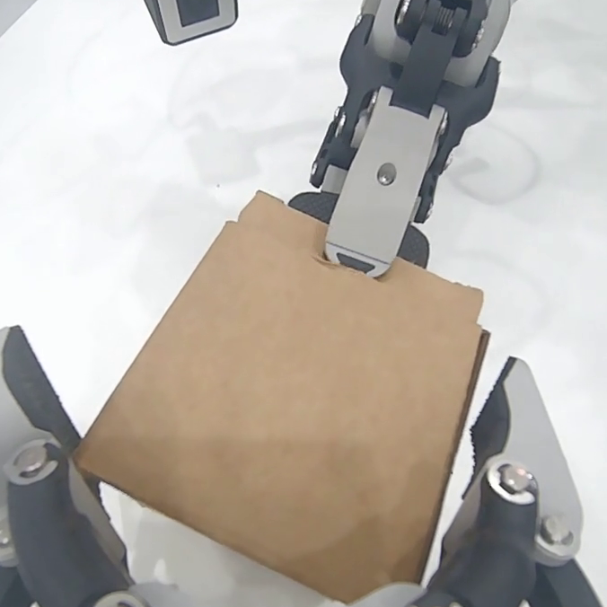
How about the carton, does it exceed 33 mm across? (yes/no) yes
